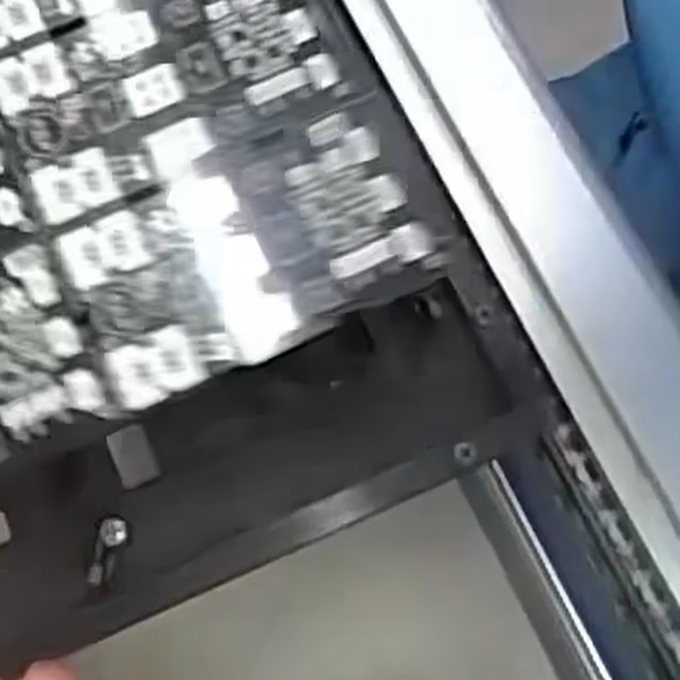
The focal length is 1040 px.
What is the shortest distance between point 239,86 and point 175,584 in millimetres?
148

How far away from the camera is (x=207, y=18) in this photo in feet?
0.976

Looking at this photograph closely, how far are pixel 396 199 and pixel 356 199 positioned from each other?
1.1 cm

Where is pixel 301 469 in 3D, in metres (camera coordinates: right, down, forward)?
(-0.013, 0.039, 0.325)

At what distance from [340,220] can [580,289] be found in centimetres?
26.3

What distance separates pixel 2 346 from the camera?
0.276 m

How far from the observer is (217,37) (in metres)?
0.297

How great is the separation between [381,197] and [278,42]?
0.182ft

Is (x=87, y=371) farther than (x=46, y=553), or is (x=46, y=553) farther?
(x=46, y=553)

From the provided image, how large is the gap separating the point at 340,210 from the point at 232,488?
0.306 ft

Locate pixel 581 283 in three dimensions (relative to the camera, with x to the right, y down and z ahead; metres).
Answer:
(0.117, -0.029, 0.529)

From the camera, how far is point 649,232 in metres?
0.460

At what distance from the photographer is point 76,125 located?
287 mm

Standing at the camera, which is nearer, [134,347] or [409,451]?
[134,347]

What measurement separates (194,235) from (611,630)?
0.197m

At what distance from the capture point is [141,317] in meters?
0.282

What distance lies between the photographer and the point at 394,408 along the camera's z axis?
32.8cm

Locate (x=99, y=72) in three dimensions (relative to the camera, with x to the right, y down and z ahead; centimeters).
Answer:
(-7.0, -7.8, 29.1)

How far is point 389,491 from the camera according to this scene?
1.057 ft

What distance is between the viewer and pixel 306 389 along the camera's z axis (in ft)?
1.085

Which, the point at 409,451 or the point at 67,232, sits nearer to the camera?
the point at 67,232
